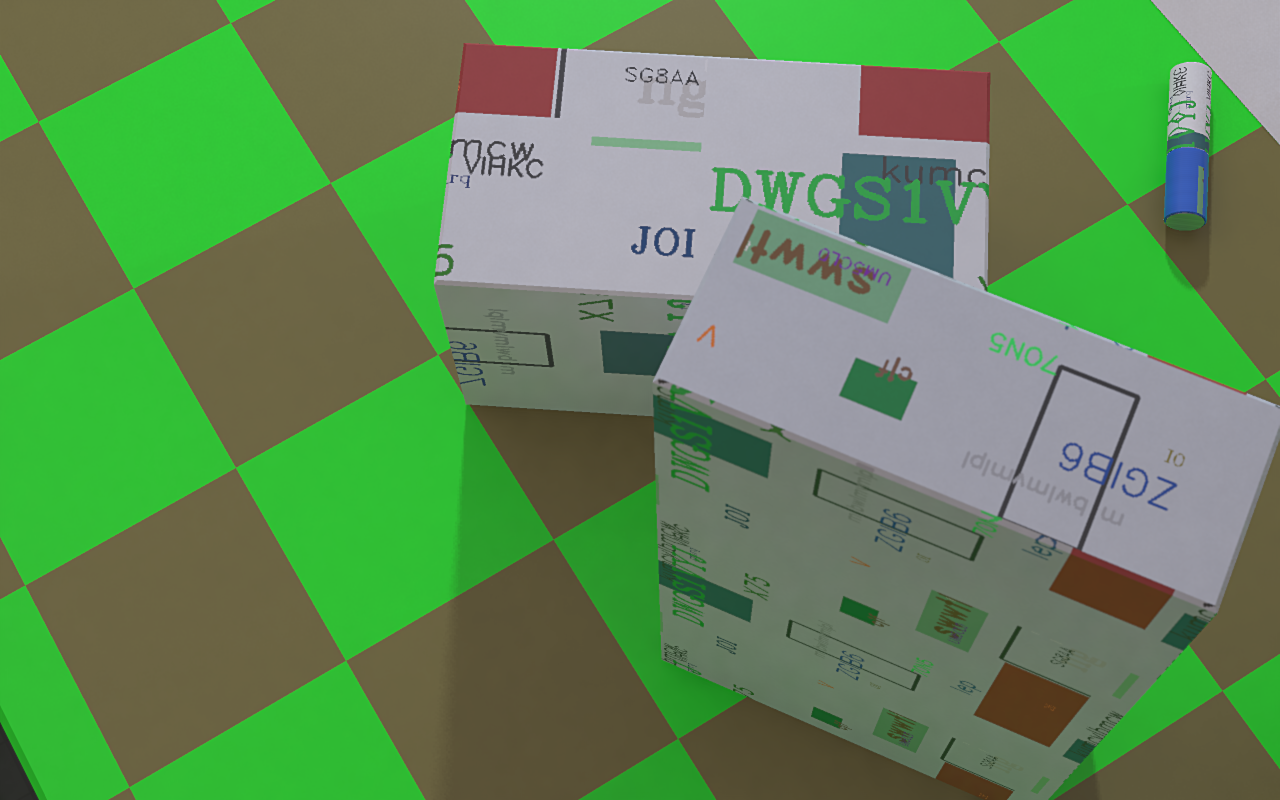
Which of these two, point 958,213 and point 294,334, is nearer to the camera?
point 958,213

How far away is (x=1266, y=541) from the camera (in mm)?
485

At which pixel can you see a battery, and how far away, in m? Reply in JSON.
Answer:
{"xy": [1188, 146], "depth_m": 0.513}

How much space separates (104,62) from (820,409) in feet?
0.98

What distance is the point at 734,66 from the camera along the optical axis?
45.3cm

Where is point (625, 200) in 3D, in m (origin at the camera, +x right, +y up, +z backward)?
(-0.003, 0.043, -0.441)

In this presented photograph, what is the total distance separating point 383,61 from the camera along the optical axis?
1.766ft

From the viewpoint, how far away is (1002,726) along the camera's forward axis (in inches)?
15.84

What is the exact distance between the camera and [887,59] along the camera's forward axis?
0.54m

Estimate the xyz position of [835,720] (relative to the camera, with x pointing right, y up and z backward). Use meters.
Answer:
(0.044, -0.072, -0.456)

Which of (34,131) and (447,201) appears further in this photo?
(34,131)

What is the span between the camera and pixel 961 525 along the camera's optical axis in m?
0.31

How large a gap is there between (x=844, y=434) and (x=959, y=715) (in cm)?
11.9

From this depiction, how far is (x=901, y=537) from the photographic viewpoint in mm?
329

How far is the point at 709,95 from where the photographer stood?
17.73 inches

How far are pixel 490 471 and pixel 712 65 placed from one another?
0.375 feet

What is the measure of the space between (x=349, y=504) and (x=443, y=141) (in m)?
0.10
